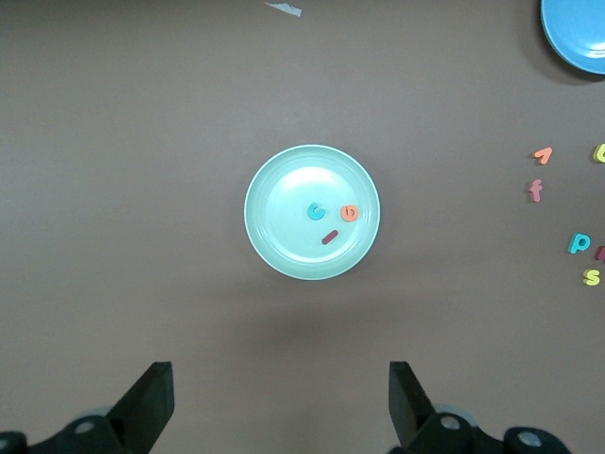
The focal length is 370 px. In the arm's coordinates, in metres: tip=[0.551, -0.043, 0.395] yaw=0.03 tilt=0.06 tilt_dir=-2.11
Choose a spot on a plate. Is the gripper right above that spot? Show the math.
Plate: at (312, 207)
Where the gripper would land: (306, 237)
Gap right in the image ~ 0.009 m
Gap up in the image ~ 0.044 m
Image right, in the arm's axes = (cos(yaw), sin(yaw)) = (cos(0.03), sin(0.03)) = (1.000, 0.030)
Image up, in the arm's axes = (-sin(yaw), cos(yaw)) = (-0.030, 1.000)
Move = gap right * image right + gap up * image up = 0.009 * (1.000, 0.030) + 0.044 * (-0.030, 1.000) = (0.008, 0.044) m
Target = tip + move = (0.551, -0.043) + (0.008, 0.044) = (0.559, 0.001) m
Length of the move = sqrt(0.008**2 + 0.044**2) = 0.045 m
Lined up (within 0.02 m)? 0.045 >= 0.02, so no
